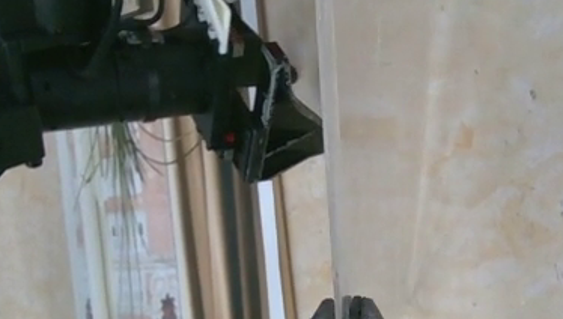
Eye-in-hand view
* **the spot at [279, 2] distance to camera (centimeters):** 57
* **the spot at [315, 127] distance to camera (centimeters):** 47
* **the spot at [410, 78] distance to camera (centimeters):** 49
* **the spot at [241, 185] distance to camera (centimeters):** 59
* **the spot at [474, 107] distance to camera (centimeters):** 46
